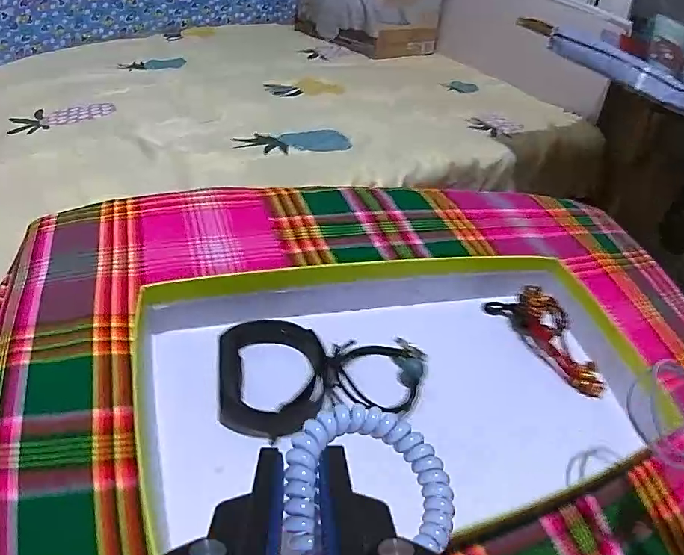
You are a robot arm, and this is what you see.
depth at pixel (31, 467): 6 inches
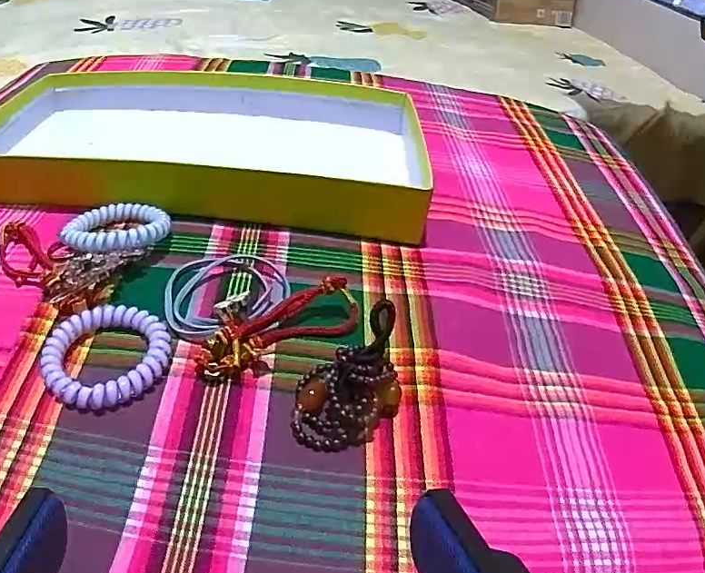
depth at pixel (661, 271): 13 inches
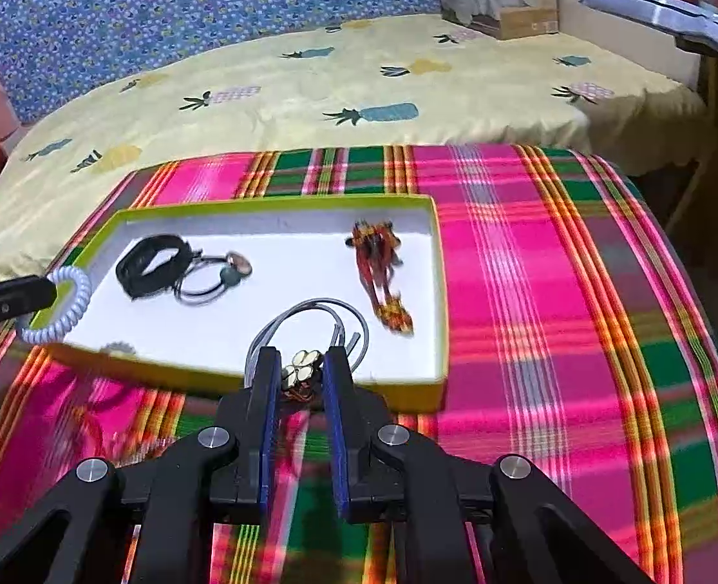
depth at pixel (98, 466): 2 inches
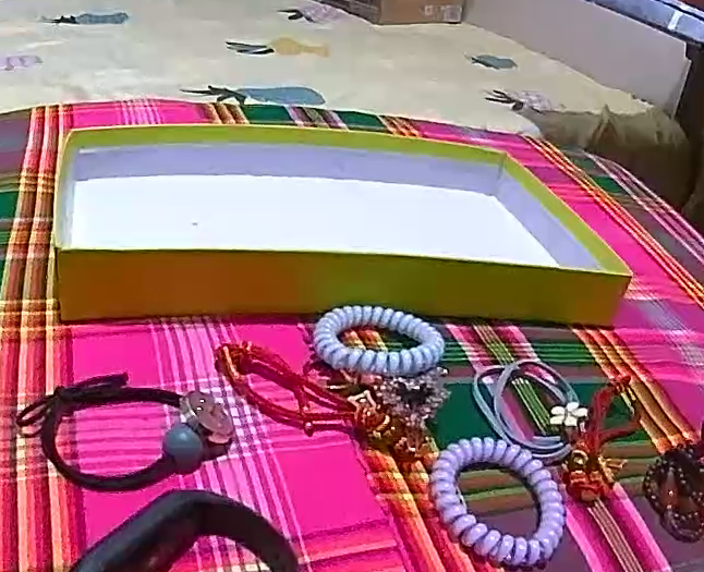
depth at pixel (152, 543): 6 inches
